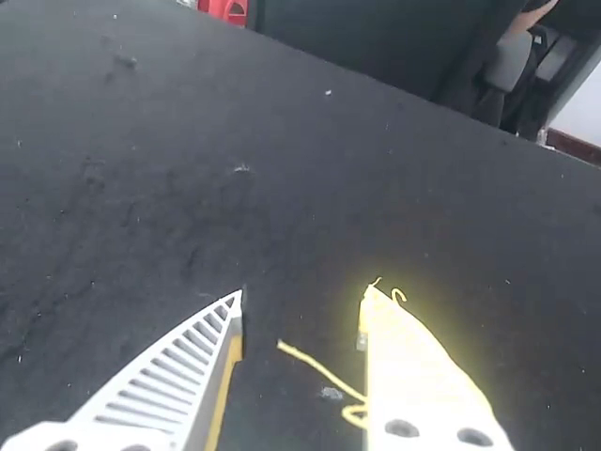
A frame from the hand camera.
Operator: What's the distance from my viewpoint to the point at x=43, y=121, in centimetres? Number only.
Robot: 36.8
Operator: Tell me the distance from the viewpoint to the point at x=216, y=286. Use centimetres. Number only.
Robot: 29.4
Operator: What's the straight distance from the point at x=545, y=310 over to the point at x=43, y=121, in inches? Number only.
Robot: 17.1
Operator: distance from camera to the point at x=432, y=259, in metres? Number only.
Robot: 0.339
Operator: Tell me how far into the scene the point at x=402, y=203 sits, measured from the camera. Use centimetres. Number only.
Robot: 37.4
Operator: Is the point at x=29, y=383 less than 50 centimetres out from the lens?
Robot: Yes
